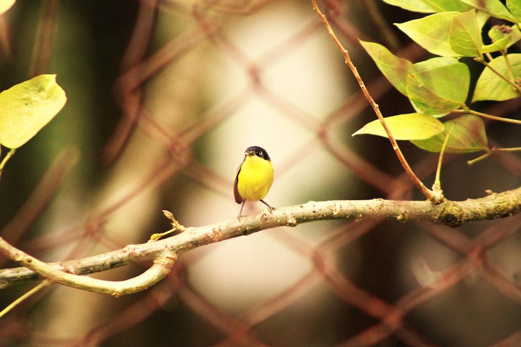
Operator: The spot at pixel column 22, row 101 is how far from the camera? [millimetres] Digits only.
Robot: 475
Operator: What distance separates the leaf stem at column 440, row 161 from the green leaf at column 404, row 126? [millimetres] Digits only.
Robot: 41
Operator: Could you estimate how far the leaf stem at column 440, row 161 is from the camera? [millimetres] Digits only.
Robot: 540
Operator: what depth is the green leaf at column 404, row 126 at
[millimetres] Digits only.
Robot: 531
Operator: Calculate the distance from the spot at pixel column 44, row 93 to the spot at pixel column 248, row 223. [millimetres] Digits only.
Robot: 171
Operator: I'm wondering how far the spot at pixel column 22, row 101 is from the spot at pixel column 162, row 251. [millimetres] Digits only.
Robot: 142
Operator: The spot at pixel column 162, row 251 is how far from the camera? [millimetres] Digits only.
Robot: 485
